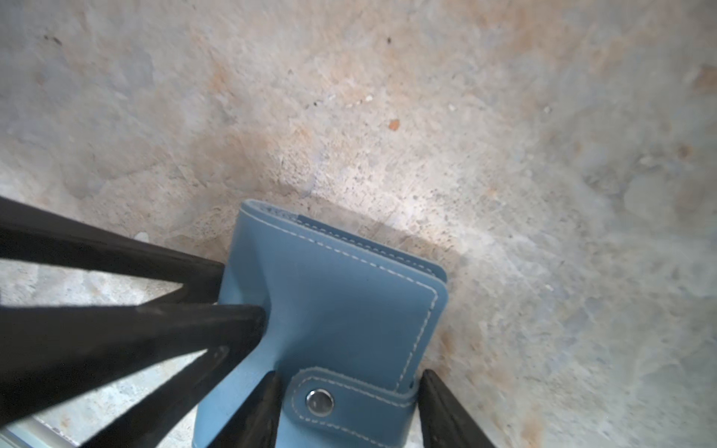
In the camera frame (x right, y down, z forward), what are the coordinates of the metal snap if the origin is placed at the point where the gripper's fingertips meet? Use millimetres. -> [-8, 1, -8]
